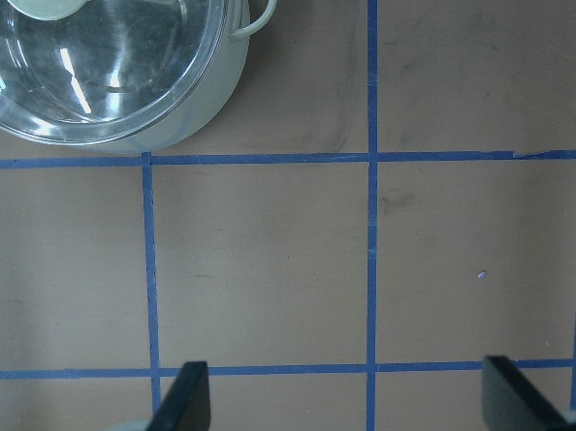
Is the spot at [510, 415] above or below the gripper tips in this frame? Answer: The spot at [510, 415] appears below the gripper tips in the frame.
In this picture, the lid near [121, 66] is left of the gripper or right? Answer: The answer is left.
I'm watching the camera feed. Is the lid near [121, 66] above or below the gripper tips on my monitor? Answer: The lid near [121, 66] appears above the gripper tips in the image.
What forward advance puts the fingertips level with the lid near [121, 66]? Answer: 25.8 cm or so.
